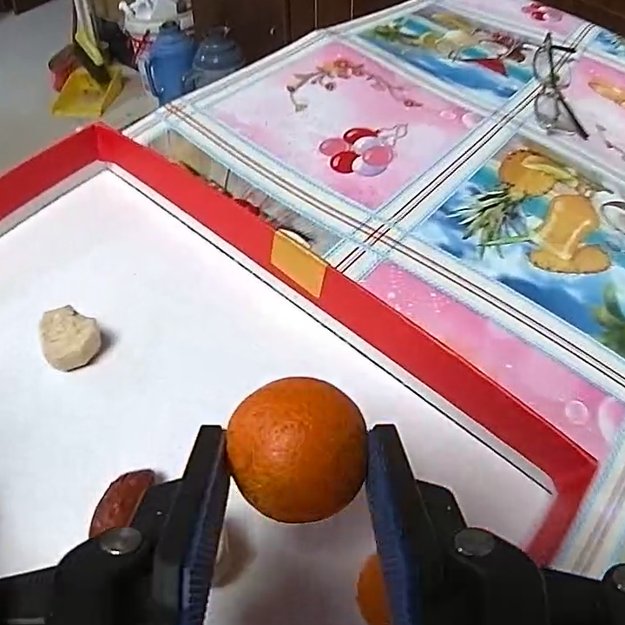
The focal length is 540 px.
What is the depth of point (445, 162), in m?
0.264
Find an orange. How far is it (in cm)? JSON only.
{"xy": [297, 438], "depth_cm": 10.6}
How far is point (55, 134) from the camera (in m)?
1.630
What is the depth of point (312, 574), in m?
0.136
